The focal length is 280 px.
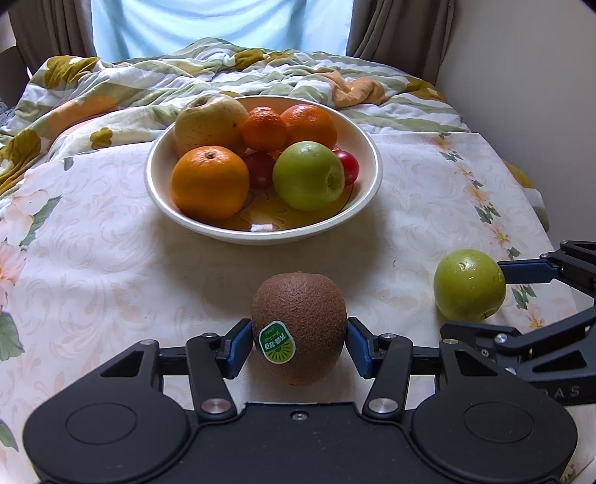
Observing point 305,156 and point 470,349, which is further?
point 305,156

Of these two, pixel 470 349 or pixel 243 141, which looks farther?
pixel 243 141

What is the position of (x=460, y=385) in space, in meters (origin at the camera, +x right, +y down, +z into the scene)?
(0.045, 0.039, 0.061)

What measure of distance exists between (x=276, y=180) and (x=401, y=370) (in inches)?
6.08

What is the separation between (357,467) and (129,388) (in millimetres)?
60

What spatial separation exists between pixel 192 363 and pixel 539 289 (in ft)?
0.97

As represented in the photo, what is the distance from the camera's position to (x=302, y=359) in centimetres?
11.9

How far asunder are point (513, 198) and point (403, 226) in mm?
181

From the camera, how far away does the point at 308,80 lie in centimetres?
69.5

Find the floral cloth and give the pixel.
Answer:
(110, 261)

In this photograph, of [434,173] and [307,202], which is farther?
[434,173]

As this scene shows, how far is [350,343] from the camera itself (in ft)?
0.41

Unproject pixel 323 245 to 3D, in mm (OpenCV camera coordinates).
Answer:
(18, 3, 207)

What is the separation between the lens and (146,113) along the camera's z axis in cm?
56.4

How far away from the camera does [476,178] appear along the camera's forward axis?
288mm

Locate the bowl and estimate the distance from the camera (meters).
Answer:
(360, 208), 0.186 meters

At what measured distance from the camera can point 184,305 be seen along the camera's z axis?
170 mm

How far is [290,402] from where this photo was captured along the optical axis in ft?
0.47

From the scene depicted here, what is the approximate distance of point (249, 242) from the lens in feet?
0.56
